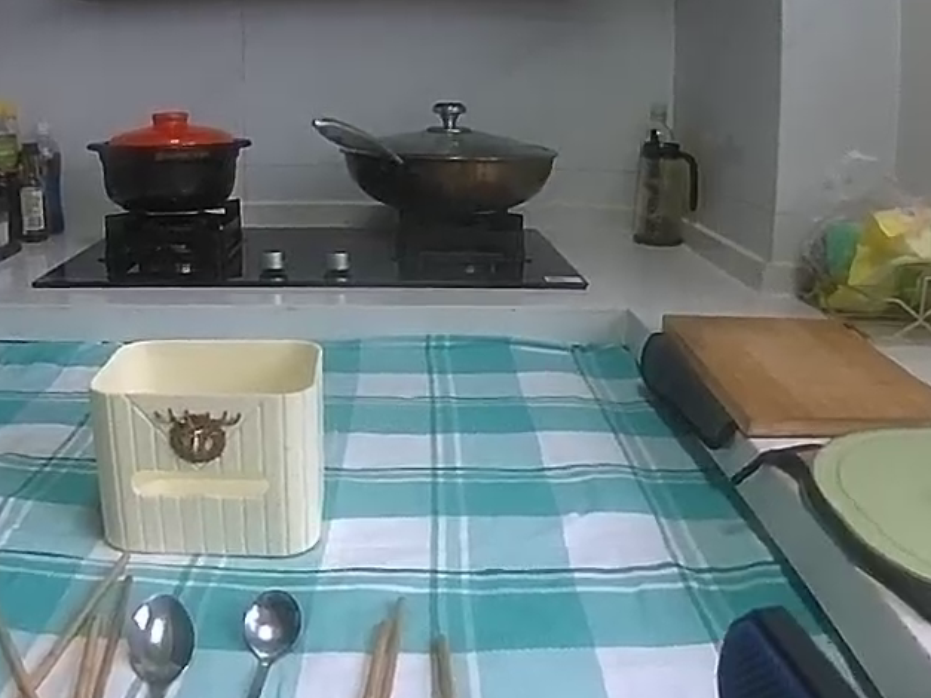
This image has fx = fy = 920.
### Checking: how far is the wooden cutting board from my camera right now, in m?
It's 0.8 metres away.

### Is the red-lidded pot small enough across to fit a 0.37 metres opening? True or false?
True.

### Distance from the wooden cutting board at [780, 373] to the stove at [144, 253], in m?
Close to 0.9 metres.

